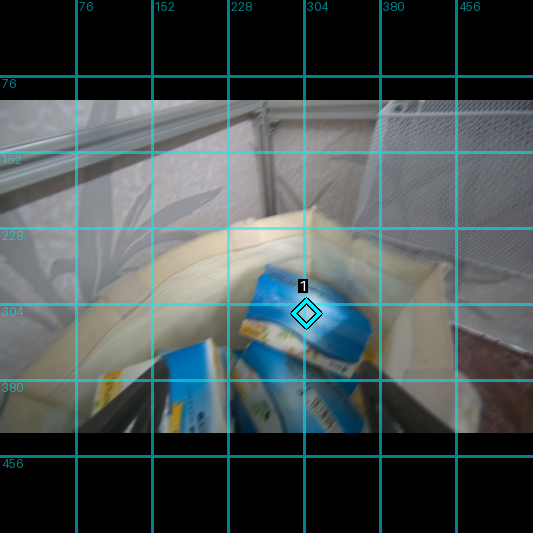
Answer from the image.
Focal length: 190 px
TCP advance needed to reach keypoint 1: 9.5 centimetres
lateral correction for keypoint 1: 4.4 centimetres to the right
